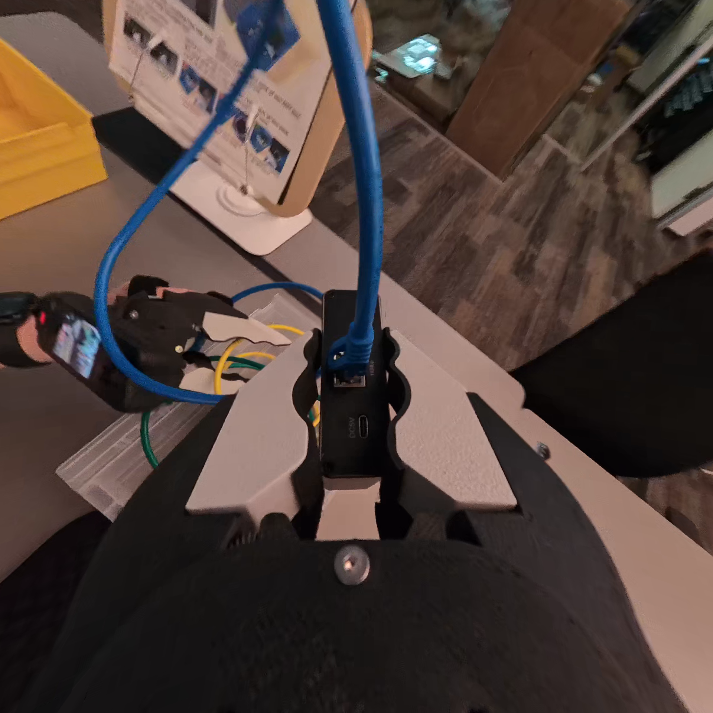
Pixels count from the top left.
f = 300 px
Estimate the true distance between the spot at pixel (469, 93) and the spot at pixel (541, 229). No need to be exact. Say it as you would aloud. four feet
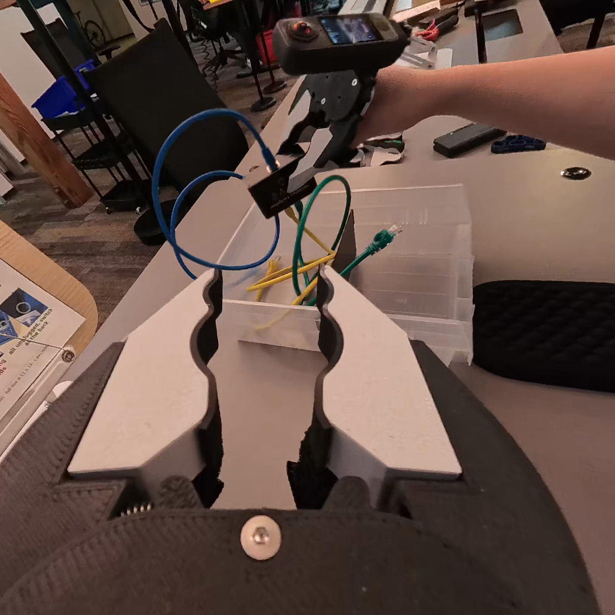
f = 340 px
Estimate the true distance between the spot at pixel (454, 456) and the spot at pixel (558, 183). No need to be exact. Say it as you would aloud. two feet
